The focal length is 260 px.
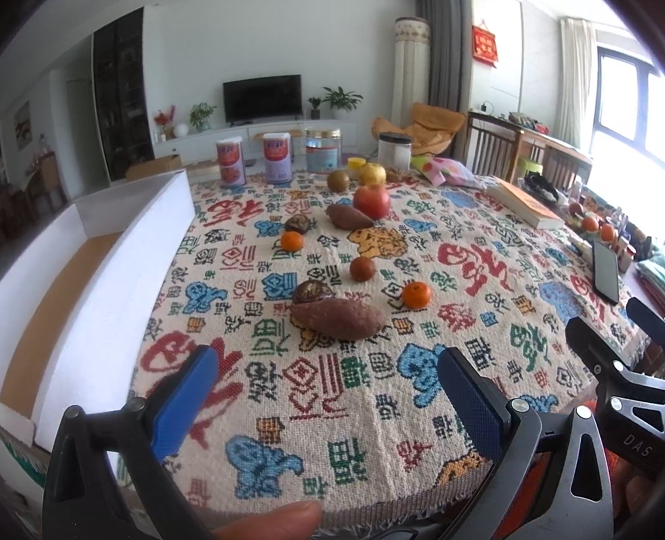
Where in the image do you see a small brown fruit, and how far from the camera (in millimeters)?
(362,268), 316 millimeters

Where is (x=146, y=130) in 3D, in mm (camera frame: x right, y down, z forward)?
(-2150, -1638, 2188)

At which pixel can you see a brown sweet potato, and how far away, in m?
[337,318], 0.243 m

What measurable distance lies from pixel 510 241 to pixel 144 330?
59.9cm

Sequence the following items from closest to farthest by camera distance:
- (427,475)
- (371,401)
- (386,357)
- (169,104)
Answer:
(427,475), (371,401), (386,357), (169,104)

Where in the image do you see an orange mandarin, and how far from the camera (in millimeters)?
(416, 294), 282 millimeters

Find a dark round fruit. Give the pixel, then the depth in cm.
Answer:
(313, 292), 27.9 cm

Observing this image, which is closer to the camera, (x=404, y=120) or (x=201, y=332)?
(x=201, y=332)

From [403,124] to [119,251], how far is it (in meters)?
2.984

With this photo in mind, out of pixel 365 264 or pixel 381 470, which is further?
pixel 365 264

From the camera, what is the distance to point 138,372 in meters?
0.206

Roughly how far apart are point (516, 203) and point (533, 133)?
168.4 cm

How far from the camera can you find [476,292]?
0.315 metres

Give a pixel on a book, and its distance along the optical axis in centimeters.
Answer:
(529, 203), 50.5 centimeters

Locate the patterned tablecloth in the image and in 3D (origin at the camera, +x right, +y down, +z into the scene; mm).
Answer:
(351, 417), at (16, 121, 193)

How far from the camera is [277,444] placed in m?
0.172

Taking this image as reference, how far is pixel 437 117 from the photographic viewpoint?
2066mm

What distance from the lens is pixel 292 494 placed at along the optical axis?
0.457 feet

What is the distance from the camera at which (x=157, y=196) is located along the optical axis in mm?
315

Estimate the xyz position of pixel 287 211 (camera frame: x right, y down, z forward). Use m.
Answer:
(-0.084, -0.109, 0.481)

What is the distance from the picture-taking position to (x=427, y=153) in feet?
6.028

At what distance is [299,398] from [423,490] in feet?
0.433

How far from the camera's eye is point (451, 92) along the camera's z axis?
2.016m
